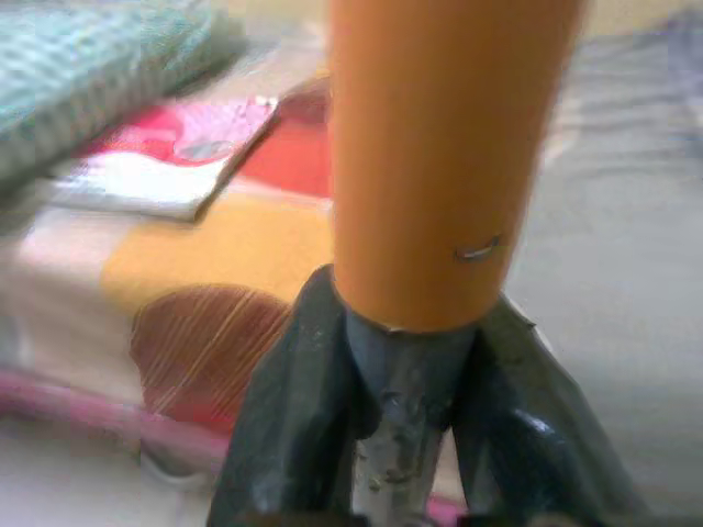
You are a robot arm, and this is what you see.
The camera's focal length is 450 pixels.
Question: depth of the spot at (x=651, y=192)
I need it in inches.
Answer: 19.0 inches

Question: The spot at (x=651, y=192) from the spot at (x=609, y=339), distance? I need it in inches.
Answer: 8.7 inches

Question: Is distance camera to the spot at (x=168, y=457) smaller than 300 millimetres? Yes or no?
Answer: no

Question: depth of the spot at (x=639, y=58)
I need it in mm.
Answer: 820 millimetres

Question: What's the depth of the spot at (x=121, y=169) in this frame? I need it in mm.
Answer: 520 millimetres

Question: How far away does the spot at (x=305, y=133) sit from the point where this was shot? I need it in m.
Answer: 0.619 metres

